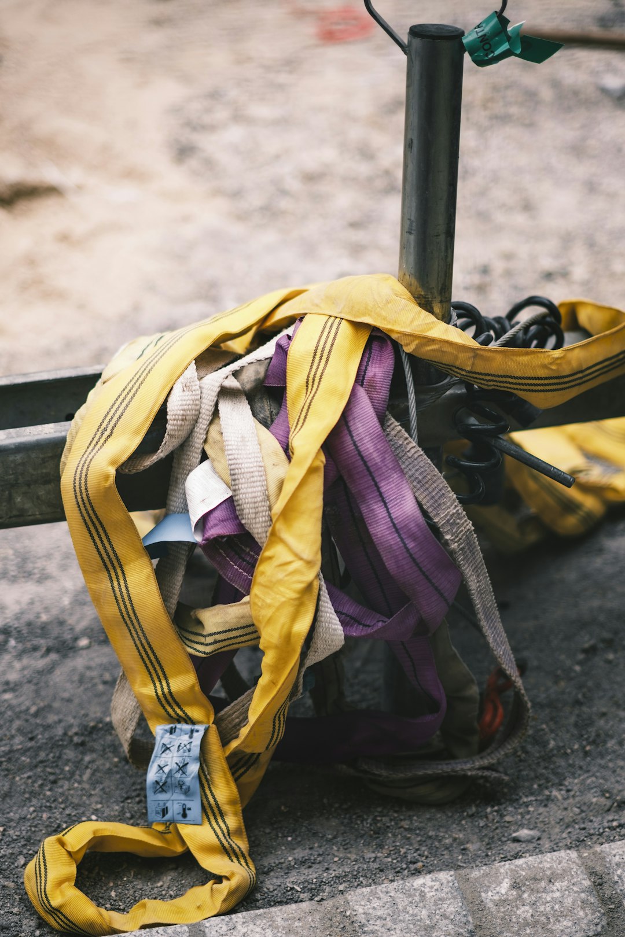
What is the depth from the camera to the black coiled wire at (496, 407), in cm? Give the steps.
Edge pixels: (467, 302), (481, 505)
Real span parallel to the image plane ≈ 26.9 cm
Apparent span = √((481 − 467)² + (505 − 302)²) = 203 px
Focal length ≈ 2100 px
Depth = focal length × real span ÷ apparent span = 2100 × 26.9 ÷ 203 = 278.3 cm
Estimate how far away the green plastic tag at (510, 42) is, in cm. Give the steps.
Edge pixels: (462, 38), (562, 46)
Real span parallel to the image plane ≈ 12.2 cm
Apparent span = √((562 − 462)² + (46 − 38)²) = 100 px
Depth = focal length × real span ÷ apparent span = 2100 × 12.2 ÷ 100 = 256.2 cm
